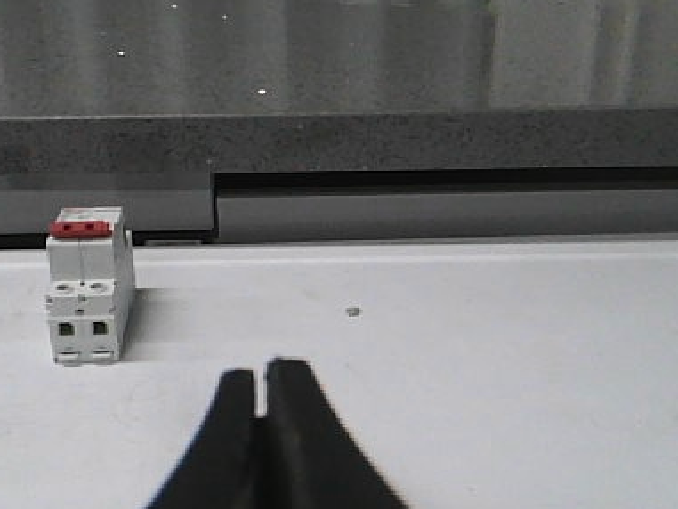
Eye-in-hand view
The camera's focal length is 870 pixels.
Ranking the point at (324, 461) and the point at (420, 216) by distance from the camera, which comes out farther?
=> The point at (420, 216)
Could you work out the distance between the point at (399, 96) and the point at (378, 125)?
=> 0.039 meters
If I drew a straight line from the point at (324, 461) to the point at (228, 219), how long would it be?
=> 0.501 meters
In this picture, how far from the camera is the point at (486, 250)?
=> 0.587 meters
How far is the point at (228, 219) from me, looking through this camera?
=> 0.583 meters
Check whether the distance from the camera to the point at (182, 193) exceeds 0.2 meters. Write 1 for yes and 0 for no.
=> 1
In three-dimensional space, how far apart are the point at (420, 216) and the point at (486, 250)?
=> 0.048 meters
